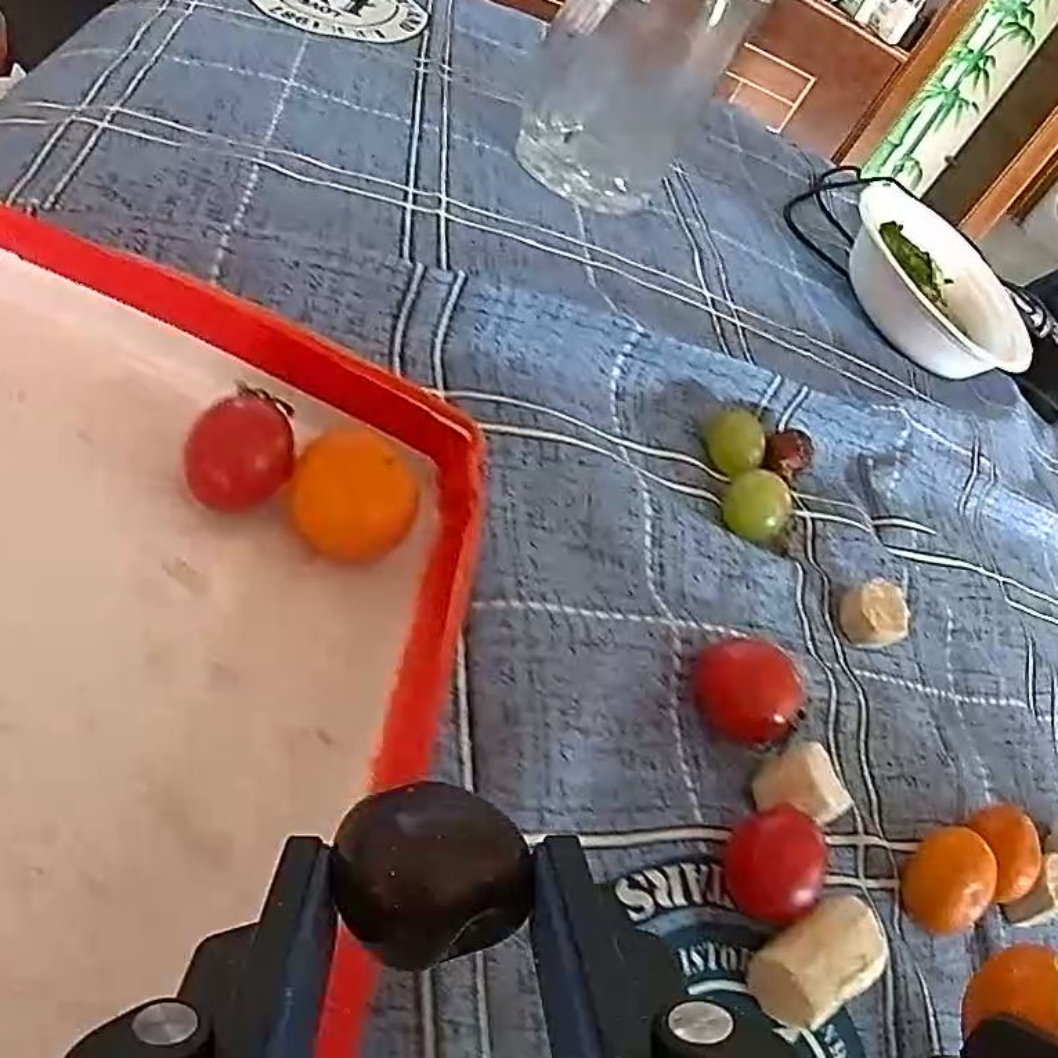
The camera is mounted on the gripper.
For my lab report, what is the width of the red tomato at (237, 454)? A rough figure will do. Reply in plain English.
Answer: The red tomato at (237, 454) measures 29 mm across.
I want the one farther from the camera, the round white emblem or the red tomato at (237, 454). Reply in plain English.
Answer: In terms of distance to the camera, between the round white emblem and the red tomato at (237, 454) the larger belongs to the round white emblem.
